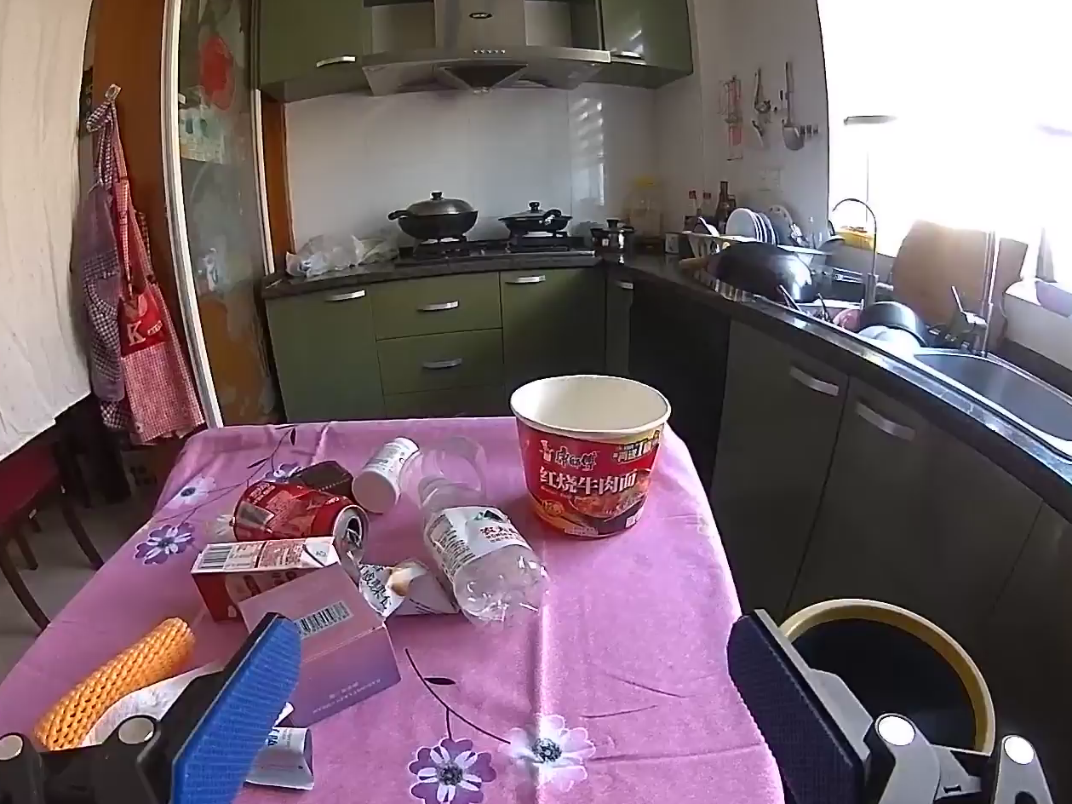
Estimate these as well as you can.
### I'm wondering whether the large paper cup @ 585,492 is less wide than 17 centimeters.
yes

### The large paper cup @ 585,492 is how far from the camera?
16.5 inches

